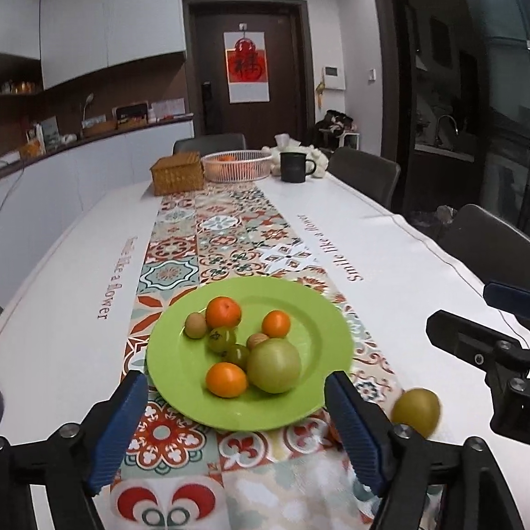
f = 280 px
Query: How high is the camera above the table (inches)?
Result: 9.2
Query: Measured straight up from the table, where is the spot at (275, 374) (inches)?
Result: 1.6
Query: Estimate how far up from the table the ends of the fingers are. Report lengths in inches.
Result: 5.0
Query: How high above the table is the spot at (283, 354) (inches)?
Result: 1.9
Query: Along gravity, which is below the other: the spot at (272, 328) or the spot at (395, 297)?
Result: spot at (395, 297)
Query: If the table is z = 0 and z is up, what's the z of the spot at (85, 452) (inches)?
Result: 6.4
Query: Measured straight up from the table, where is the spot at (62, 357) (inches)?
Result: 0.0
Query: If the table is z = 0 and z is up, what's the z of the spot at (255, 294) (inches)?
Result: 0.6
